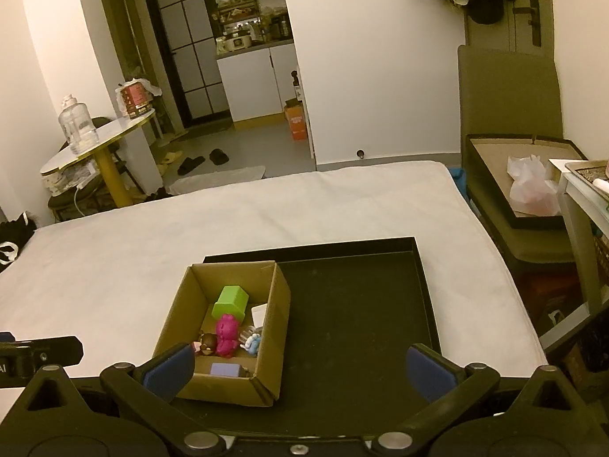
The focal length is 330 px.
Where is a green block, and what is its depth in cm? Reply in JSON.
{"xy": [230, 301], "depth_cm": 48.0}
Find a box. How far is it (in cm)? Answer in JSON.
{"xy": [279, 310], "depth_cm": 44.6}
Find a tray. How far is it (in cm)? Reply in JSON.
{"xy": [356, 310], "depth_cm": 49.4}
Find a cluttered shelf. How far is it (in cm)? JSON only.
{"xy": [576, 183], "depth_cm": 29.3}
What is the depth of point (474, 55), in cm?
65.9
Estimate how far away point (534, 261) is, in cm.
52.0
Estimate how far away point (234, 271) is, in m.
0.491
